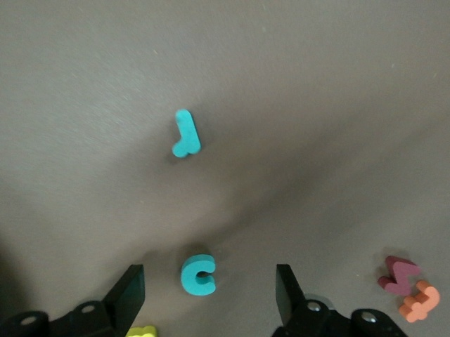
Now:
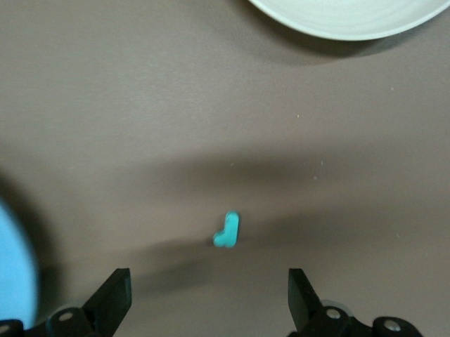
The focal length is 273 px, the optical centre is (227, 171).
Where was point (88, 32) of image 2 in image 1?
out of view
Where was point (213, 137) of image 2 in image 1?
[117, 25]
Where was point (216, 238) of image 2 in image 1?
[174, 149]
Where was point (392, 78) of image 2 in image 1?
out of view
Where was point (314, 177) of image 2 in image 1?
[263, 29]
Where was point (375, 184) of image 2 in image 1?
[339, 10]
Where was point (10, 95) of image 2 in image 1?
out of view
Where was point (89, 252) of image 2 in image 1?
[33, 229]
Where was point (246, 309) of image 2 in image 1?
[251, 225]
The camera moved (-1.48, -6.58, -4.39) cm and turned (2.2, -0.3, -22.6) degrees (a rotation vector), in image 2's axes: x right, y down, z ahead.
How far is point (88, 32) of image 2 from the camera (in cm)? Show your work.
In image 1: out of view, so can't triangulate
Estimated depth ≈ 17.7 cm
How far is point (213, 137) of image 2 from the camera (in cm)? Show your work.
In image 1: (117, 25)
Lens distortion: small
Without the rotation = (117, 25) rotated by (-2.2, 0.3, 22.6) degrees = (182, 8)
Parallax in y = 8 − 137 = -129 px
Pixels from centre = 8 − 171 = -163 px
Depth = (focal length × move down − pixels from centre × move ahead) / parallax = (273 × (-6.58) − (-163) × (-4.39)) / (-129) = (-1796.34 − 715.57) / (-129) = -2511.91 / (-129) = 19.5 cm
